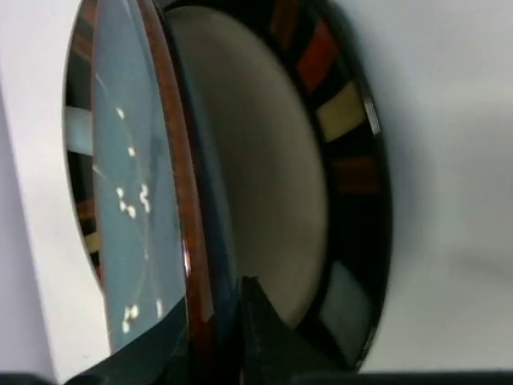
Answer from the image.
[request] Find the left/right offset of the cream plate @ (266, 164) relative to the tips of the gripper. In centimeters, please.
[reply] 1.4 centimeters right
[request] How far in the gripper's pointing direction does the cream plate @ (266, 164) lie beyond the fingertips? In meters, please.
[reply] 0.058 meters
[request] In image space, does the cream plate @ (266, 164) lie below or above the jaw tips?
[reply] above
